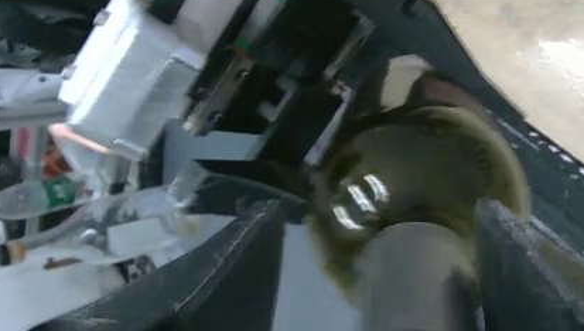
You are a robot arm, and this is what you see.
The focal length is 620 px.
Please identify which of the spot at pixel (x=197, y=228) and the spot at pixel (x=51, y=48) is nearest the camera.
the spot at pixel (x=51, y=48)

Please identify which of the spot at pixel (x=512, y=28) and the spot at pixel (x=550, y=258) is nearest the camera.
the spot at pixel (x=550, y=258)

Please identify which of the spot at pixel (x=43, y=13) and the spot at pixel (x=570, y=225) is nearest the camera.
the spot at pixel (x=43, y=13)

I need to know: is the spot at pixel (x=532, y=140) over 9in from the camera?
yes

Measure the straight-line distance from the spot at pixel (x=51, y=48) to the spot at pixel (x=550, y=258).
approx. 11.2in

